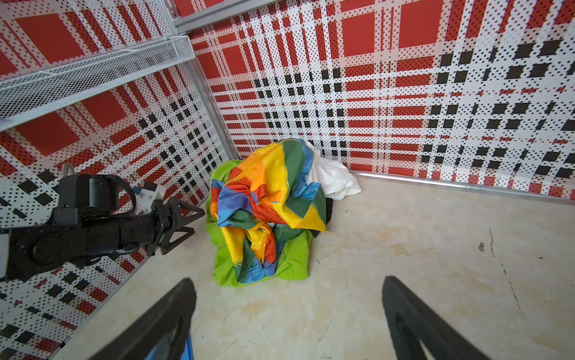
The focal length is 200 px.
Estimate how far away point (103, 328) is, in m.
0.434
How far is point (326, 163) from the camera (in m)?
0.579
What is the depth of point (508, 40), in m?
0.351
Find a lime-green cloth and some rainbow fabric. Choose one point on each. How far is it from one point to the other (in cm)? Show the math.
Lime-green cloth: pixel (292, 263), depth ≈ 41.2 cm
Rainbow fabric: pixel (264, 194), depth ≈ 39.5 cm
Offset across the image ≈ 14.4 cm
Depth offset = 41.2 - 39.5 = 1.7 cm
Distance = √(offset across the image² + depth offset²) = √(14.4² + 1.7²) = 14.5 cm
